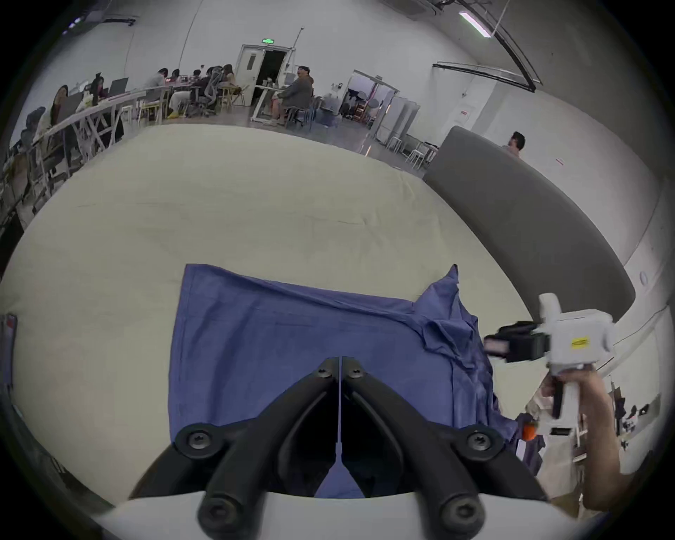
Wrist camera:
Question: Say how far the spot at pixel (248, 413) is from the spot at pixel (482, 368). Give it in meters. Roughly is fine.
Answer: Going straight from the spot at pixel (248, 413) to the spot at pixel (482, 368) covers 0.42m.

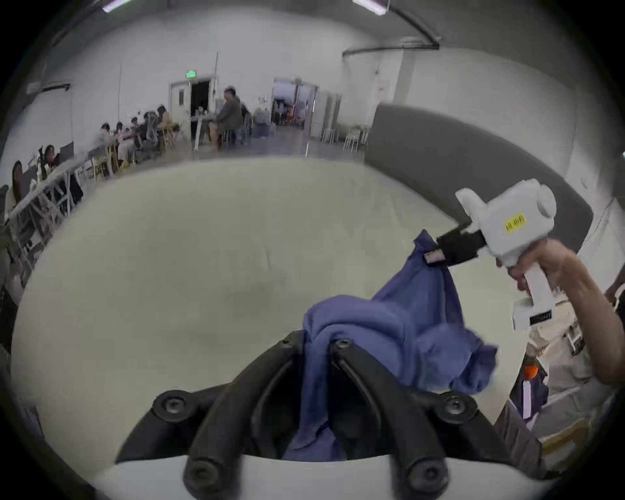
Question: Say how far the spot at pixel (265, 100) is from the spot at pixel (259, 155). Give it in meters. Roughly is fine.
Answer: Going straight from the spot at pixel (265, 100) to the spot at pixel (259, 155) covers 3.65m.

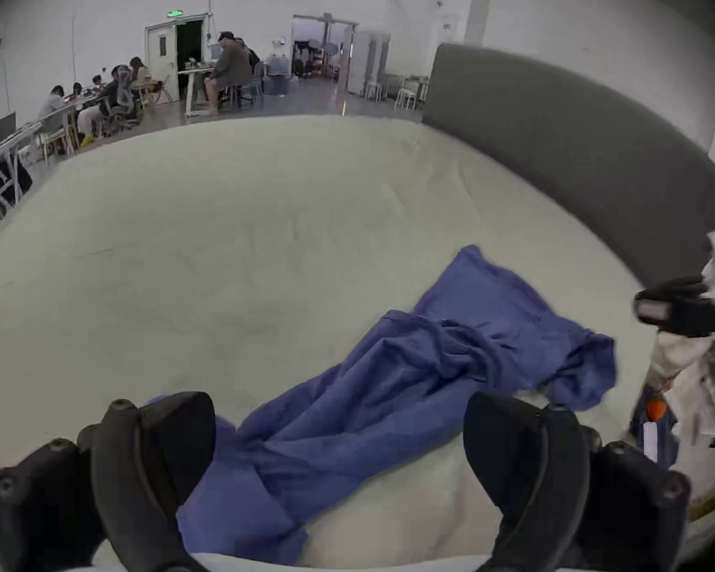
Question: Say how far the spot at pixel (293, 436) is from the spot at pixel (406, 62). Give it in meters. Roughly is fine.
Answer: Going straight from the spot at pixel (293, 436) to the spot at pixel (406, 62) covers 8.76m.

